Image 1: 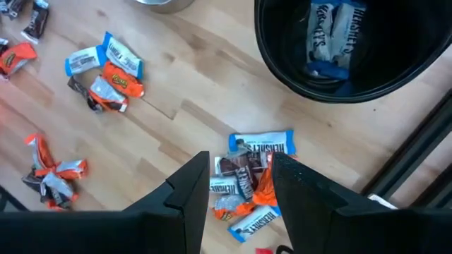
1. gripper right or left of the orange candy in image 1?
Right.
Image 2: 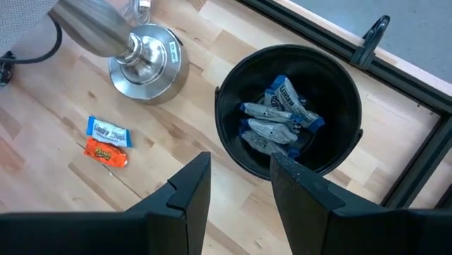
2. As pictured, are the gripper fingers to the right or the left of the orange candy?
Right.
